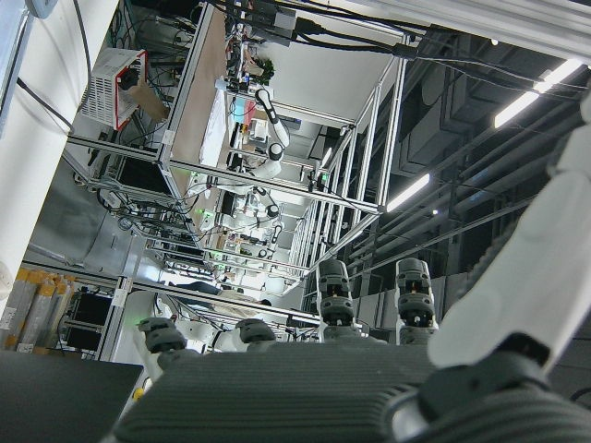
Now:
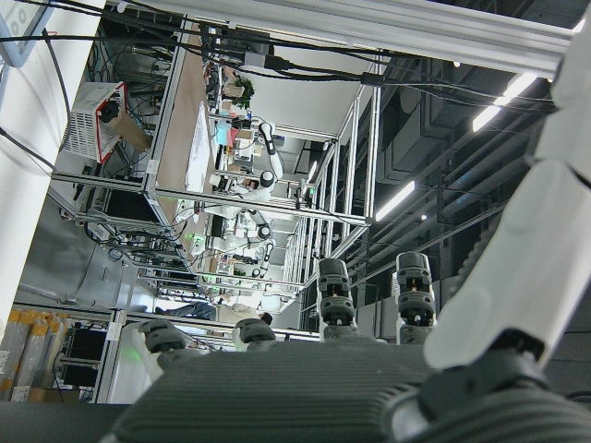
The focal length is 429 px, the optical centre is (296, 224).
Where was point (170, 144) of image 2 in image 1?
[187, 116]
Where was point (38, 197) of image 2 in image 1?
[53, 155]
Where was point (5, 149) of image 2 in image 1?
[24, 103]
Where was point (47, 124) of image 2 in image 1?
[67, 81]
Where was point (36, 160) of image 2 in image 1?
[54, 116]
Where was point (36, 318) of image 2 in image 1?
[44, 279]
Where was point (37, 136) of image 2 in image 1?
[56, 92]
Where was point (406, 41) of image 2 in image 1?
[445, 14]
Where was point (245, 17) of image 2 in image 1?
out of view
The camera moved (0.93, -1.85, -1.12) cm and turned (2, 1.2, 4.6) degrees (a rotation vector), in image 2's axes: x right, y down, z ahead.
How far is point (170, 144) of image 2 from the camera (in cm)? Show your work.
Same point in image 1: (187, 116)
Lens distortion: small
Without the rotation = (187, 116) rotated by (-2, -1.2, -4.6) degrees = (171, 141)
Parallax in y = 141 - 144 = -3 px, too small to triangulate
Depth ~ 233.7 cm
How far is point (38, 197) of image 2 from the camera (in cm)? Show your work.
Same point in image 1: (53, 155)
Lens distortion: small
Without the rotation = (53, 155) rotated by (-2, -1.2, -4.6) degrees = (38, 190)
Parallax in y = 190 - 197 = -7 px, too small to triangulate
Depth ~ 105.3 cm
